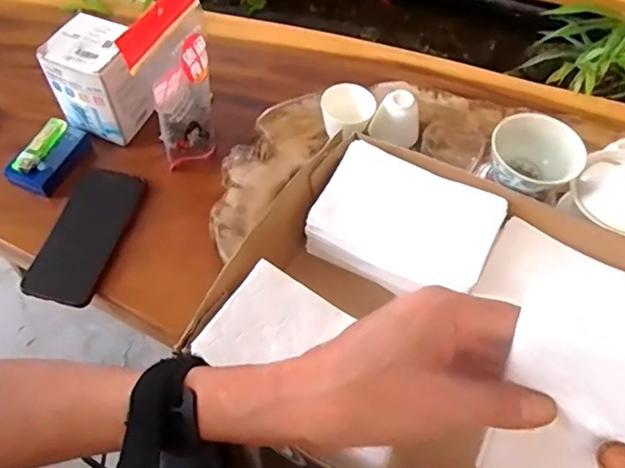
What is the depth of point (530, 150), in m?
0.452
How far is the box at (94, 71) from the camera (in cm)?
64.8
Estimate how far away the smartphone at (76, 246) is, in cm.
58.0
